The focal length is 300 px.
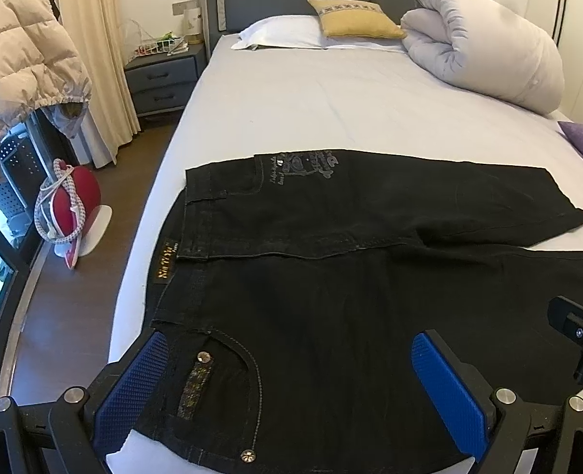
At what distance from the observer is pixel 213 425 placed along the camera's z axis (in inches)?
7.12

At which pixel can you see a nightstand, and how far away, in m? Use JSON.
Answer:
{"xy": [163, 76], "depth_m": 1.467}

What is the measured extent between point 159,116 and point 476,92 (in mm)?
1774

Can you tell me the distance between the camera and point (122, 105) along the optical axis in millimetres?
1446

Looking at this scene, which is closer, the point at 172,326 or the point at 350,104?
the point at 172,326

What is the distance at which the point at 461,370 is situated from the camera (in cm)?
7.7

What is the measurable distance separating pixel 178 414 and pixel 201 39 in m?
2.048

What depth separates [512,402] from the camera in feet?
0.189

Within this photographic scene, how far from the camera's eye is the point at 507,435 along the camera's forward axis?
46mm

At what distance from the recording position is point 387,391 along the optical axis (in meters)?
0.198

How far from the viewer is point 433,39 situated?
39.24 inches

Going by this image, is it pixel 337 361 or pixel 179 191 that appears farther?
pixel 179 191

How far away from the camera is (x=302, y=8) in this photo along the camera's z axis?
1.413 meters

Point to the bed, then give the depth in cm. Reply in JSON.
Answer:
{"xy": [322, 100], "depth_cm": 62.8}

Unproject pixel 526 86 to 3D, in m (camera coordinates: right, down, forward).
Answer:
(0.882, -0.585, 0.759)

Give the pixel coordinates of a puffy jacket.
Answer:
(8, 71)

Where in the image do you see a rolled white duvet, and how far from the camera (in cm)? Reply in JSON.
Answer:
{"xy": [487, 42], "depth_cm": 68.8}

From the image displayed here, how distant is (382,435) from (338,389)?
0.165ft

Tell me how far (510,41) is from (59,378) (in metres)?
1.908

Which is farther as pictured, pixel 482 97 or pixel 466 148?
pixel 482 97

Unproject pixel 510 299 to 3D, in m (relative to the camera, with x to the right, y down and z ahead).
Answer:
(0.234, 0.063, 0.252)
